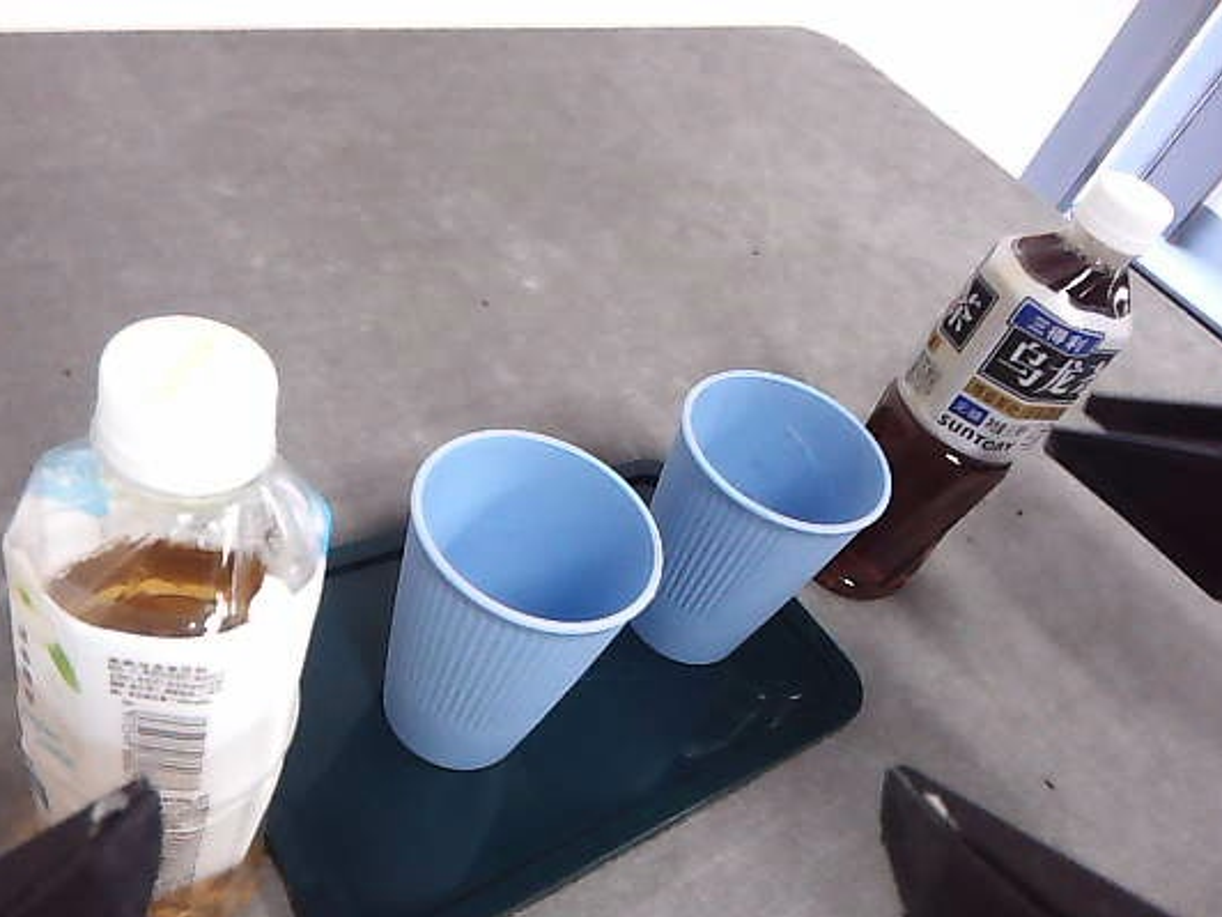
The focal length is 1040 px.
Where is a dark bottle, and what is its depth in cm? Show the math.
Pixel: (1004, 371)
Edge pixels: (834, 595), (1143, 183)
Size in the image = √((1143 - 834)² + (595 - 183)²) = 515 px
Actual size ≈ 21.5 cm
Distance from the camera = focal length · actual size / size in the image = 1040 · 21.5 / 515 = 43.4 cm
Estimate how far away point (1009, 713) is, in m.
0.494
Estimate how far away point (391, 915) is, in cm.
34.4
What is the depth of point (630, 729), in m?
0.419
